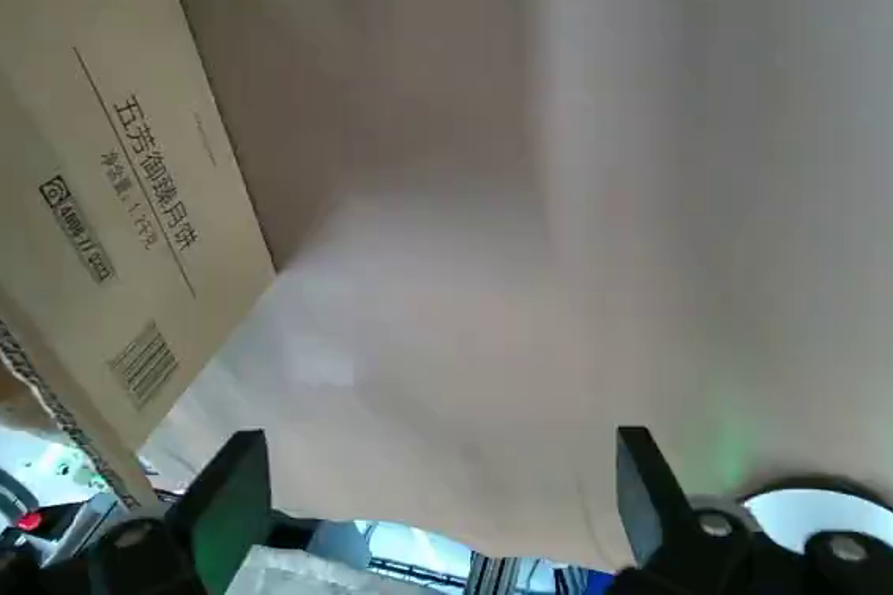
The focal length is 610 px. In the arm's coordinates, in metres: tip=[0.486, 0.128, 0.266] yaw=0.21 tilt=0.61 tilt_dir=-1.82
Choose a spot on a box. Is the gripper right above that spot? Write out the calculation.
Box: at (123, 262)
Spot straight below the gripper: (600, 49)
Offset right in the picture ≈ -0.288 m
Offset up in the picture ≈ -0.131 m
Picture right, in the arm's axes = (cos(yaw), sin(yaw)) = (cos(0.21), sin(0.21)) = (0.978, 0.208)
Picture up, in the arm's axes = (-sin(yaw), cos(yaw)) = (-0.208, 0.978)
Move = offset right × picture right + offset up × picture up = -0.288 × (0.978, 0.208) + (-0.131) × (-0.208, 0.978) = (-0.254, -0.188) m
New position = tip + move = (0.486, 0.128) + (-0.254, -0.188) = (0.232, -0.060) m
Length of the move = √((-0.254)² + (-0.188)²) = 0.316 m
Lined up (within 0.02 m)? 0.316 ≥ 0.02, so no
